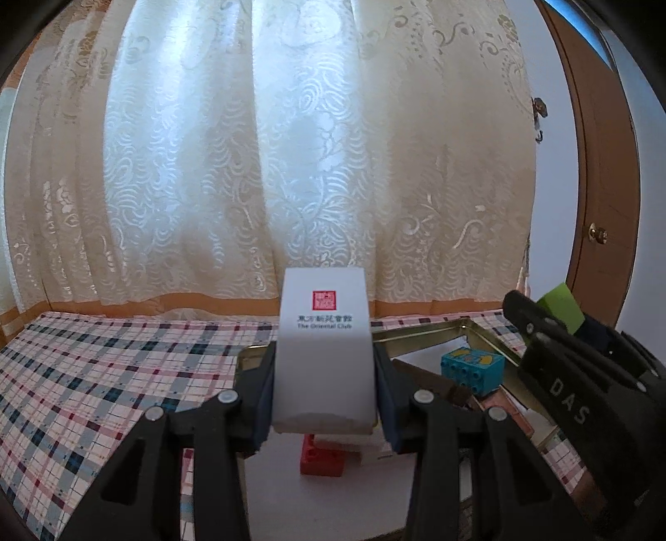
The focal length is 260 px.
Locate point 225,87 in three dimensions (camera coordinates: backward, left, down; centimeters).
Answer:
(-24.2, 13.2, -26.1)

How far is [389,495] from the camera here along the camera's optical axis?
0.137m

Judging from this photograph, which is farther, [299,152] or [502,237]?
[502,237]

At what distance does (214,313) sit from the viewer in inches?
15.28

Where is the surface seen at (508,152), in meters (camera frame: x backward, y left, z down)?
(-0.293, -0.296, -0.216)

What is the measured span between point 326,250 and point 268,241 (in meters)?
0.082

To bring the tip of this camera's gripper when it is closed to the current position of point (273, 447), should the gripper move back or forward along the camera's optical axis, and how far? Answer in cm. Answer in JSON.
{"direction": "forward", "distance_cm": 4.6}

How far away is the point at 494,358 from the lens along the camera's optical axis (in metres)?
0.212

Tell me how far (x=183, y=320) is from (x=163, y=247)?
125 millimetres

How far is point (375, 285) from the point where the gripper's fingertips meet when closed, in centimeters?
27.7

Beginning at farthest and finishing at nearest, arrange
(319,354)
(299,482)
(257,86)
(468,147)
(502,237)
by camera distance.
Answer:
(502,237), (468,147), (257,86), (299,482), (319,354)

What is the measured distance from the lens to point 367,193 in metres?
0.323

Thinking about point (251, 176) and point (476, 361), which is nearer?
point (476, 361)

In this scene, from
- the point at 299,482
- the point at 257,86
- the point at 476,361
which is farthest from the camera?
the point at 257,86

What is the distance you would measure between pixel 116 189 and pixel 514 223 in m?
0.655

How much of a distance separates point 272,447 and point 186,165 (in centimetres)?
37.6

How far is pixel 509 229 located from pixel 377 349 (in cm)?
40.9

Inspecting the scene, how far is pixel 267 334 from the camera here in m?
0.355

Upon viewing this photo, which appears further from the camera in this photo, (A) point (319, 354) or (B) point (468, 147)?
(B) point (468, 147)

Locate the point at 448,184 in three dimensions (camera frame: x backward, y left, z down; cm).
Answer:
(-32.1, -17.9, -14.7)

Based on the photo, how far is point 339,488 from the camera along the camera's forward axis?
5.69 inches

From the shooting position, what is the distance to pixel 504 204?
13.11 inches

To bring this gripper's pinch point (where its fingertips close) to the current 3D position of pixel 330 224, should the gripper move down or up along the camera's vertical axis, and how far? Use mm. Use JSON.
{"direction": "up", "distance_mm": 117}

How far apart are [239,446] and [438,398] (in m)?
0.066

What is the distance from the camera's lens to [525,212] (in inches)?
13.45

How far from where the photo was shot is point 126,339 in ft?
1.003

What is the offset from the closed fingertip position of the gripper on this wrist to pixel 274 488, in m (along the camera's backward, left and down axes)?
(-0.010, 0.038, 0.116)
